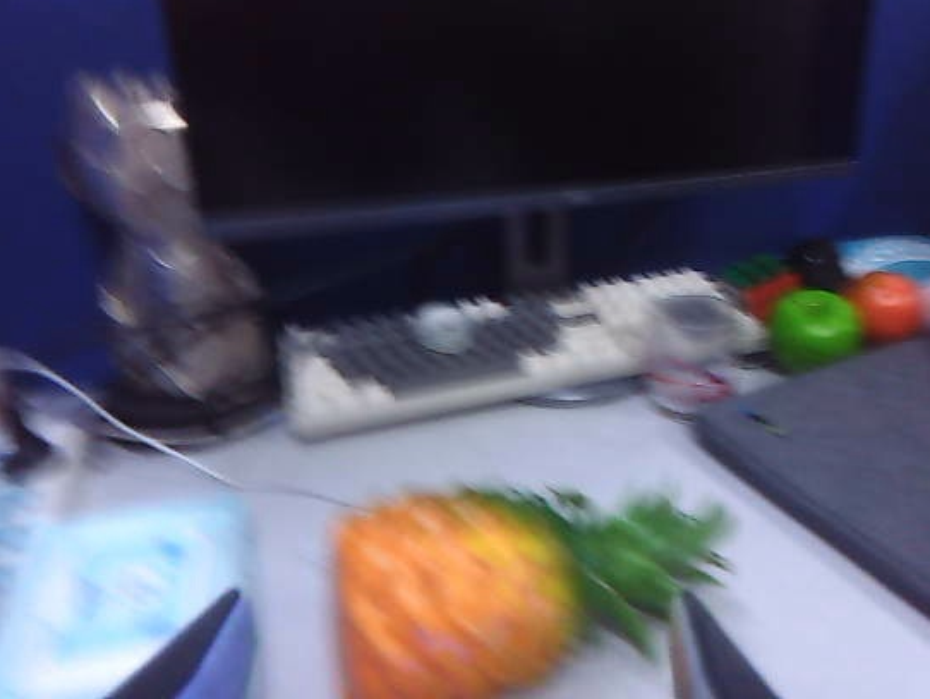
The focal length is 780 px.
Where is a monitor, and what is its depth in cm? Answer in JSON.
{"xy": [402, 47], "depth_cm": 60.4}
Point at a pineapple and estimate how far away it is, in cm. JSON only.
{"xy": [471, 588], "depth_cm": 35.6}
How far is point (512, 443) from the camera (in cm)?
63.8
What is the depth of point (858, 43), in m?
0.749
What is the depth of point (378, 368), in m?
0.688
